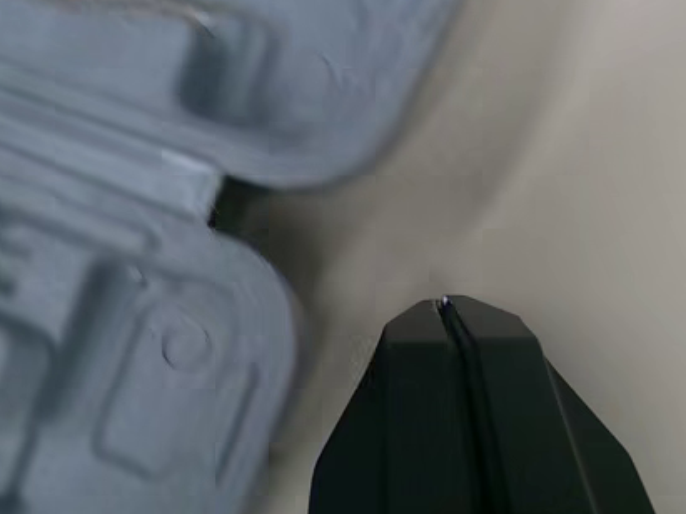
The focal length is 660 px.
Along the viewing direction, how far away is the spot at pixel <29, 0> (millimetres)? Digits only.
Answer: 112
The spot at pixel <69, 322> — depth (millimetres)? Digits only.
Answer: 93
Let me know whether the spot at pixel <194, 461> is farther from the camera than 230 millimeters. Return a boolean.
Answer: false
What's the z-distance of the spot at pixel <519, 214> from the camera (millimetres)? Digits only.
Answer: 103
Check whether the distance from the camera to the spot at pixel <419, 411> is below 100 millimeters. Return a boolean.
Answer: true
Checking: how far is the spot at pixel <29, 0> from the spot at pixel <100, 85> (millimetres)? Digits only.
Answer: 24
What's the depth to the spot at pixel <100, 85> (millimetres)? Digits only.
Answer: 103
